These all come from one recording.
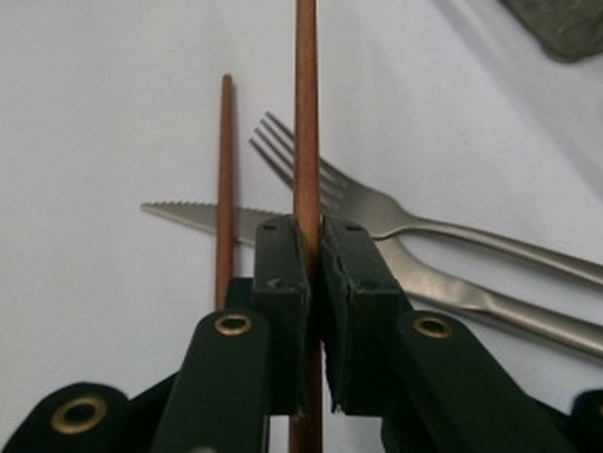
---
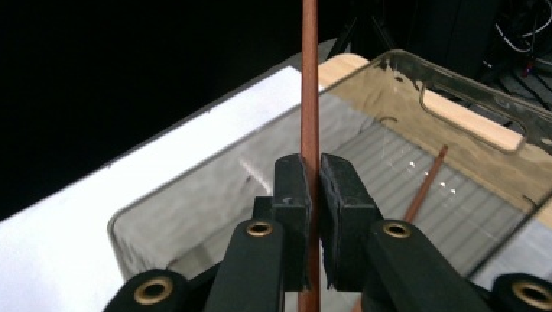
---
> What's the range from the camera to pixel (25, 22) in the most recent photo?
54.5 centimetres from the camera.
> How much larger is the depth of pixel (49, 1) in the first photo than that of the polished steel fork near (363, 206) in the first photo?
Close to 6.1 centimetres.
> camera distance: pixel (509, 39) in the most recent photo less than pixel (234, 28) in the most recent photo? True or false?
false
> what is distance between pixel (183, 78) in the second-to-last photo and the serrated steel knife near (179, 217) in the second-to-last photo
Roughly 7.5 centimetres in a straight line.
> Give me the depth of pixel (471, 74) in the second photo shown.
Maybe 113.5 centimetres.
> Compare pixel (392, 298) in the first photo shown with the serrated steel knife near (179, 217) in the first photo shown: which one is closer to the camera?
Pixel (392, 298) in the first photo shown is nearer.
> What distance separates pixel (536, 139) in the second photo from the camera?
Depth: 20.9 centimetres.
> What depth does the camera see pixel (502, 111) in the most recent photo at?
Around 21.7 centimetres.
